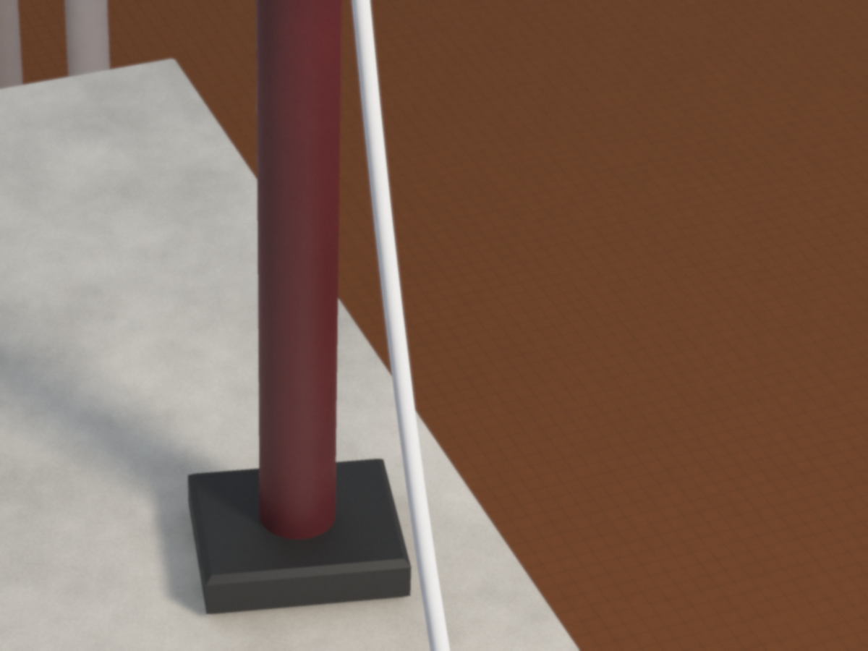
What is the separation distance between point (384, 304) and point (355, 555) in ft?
0.753

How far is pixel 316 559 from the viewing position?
0.840 meters

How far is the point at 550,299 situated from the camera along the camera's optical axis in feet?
7.575

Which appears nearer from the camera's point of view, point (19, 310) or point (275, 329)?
point (275, 329)

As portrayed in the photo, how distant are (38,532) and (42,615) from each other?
39 millimetres

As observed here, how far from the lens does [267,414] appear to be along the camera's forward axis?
2.708 feet

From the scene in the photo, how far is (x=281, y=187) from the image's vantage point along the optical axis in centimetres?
77.7

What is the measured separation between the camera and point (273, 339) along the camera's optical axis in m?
0.808

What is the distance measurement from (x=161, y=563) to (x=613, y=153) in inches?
65.75

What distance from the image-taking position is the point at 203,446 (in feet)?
2.981

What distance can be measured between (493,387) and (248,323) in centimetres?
124.7

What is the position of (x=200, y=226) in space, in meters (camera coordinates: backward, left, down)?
(-1.015, 0.083, -0.036)

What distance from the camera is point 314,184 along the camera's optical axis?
77.7cm

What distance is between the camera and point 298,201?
77.9 centimetres

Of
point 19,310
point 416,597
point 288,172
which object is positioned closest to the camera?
point 288,172

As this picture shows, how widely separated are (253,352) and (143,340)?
38mm

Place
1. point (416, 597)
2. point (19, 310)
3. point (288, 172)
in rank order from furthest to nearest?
point (19, 310) → point (416, 597) → point (288, 172)

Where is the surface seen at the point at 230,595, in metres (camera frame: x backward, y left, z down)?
(-0.836, 0.060, 0.080)

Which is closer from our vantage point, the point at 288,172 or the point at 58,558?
the point at 288,172

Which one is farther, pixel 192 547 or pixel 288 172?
pixel 192 547

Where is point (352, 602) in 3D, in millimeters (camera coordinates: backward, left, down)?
(-848, 24, 83)

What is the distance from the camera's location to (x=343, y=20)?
2.681 metres

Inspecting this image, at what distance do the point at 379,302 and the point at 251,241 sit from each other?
129.0cm
